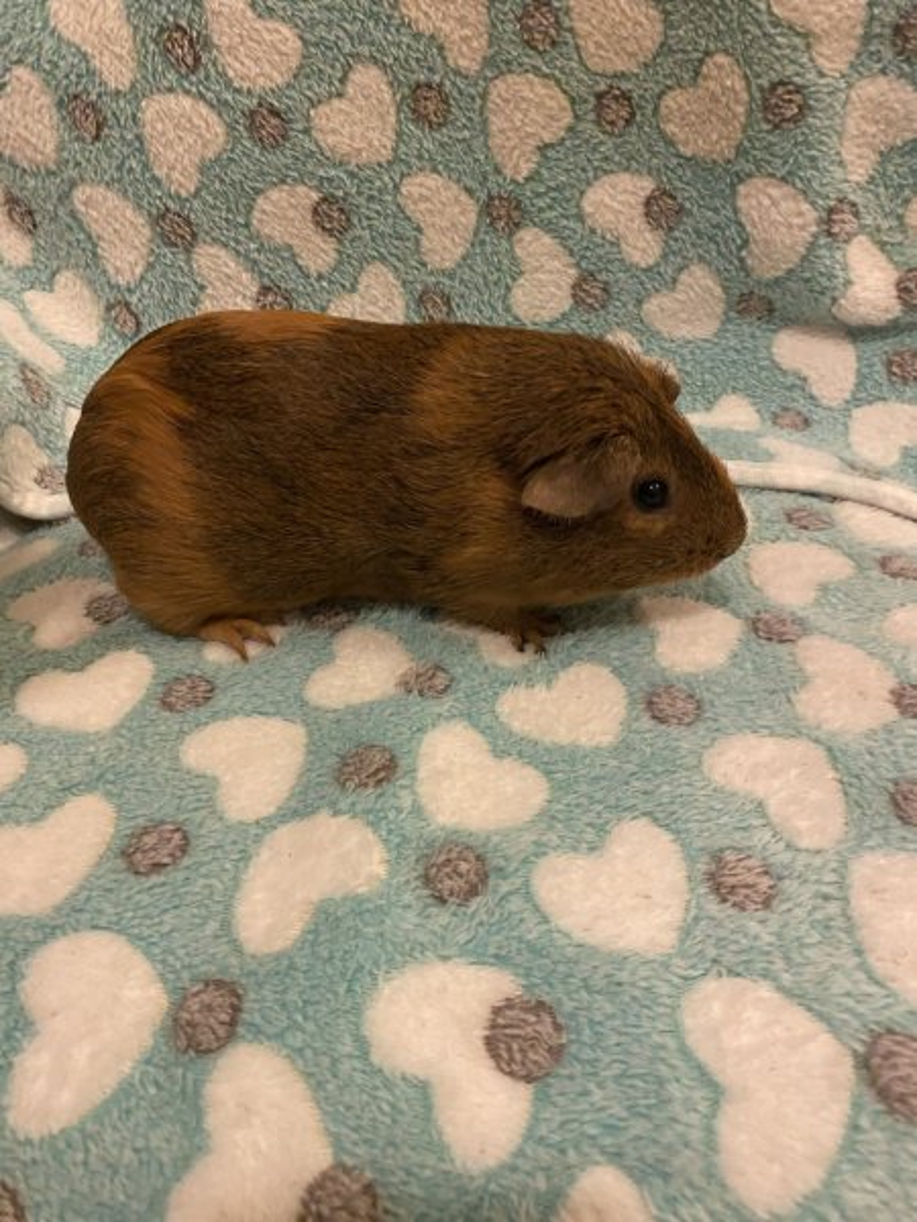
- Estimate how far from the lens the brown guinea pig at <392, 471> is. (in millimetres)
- ~549 mm.
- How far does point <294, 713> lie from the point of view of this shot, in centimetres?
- ~56.1 cm.
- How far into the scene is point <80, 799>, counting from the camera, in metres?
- ~0.530 m.
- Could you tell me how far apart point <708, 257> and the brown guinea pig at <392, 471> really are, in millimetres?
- ~247 mm.
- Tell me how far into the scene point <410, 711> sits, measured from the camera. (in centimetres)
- ~55.7 cm.
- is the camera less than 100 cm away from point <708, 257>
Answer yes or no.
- Yes.
